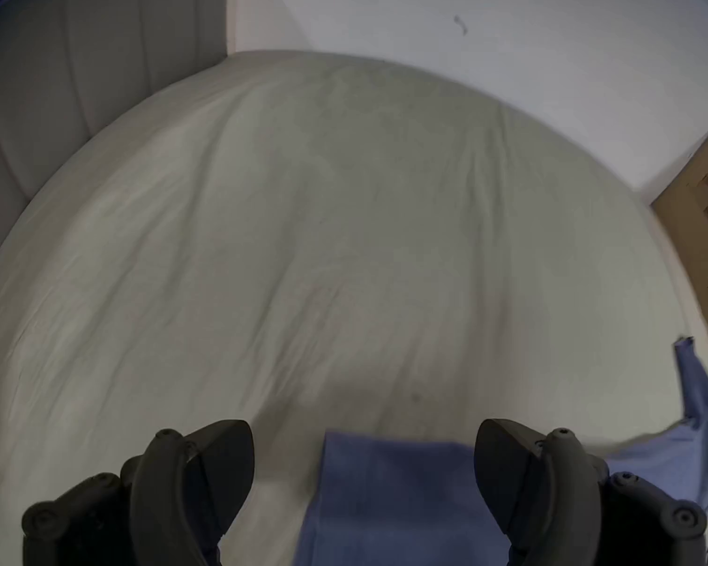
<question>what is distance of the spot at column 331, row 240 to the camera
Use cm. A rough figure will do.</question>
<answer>17</answer>
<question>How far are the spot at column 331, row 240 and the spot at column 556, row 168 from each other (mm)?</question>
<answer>429</answer>
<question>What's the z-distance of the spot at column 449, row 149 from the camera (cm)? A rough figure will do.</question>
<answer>27</answer>
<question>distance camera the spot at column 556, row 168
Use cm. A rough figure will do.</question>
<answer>34</answer>
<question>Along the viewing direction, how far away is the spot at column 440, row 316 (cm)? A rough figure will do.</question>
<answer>15</answer>
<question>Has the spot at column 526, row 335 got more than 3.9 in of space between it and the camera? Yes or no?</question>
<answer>yes</answer>
